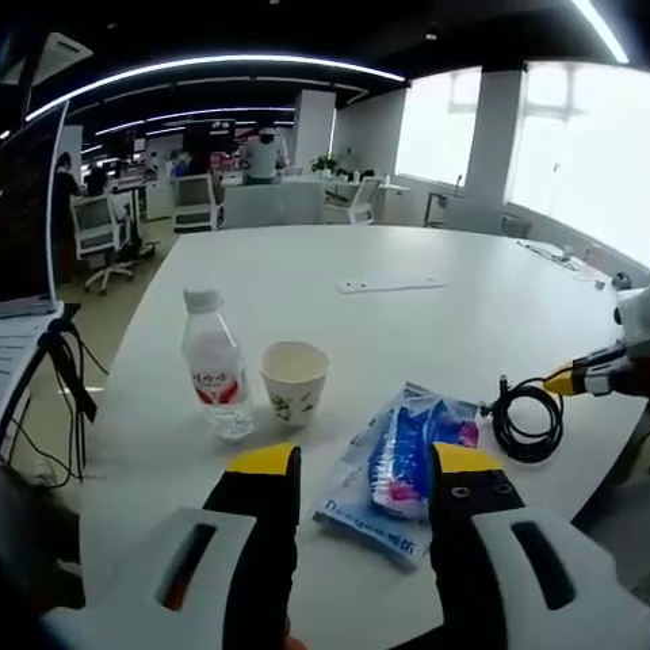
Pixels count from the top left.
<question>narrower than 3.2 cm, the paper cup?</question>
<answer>no</answer>
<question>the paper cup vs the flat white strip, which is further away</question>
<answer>the flat white strip</answer>
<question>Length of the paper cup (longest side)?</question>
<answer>9.3 cm</answer>
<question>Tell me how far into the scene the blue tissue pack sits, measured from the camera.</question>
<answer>25.4 cm</answer>
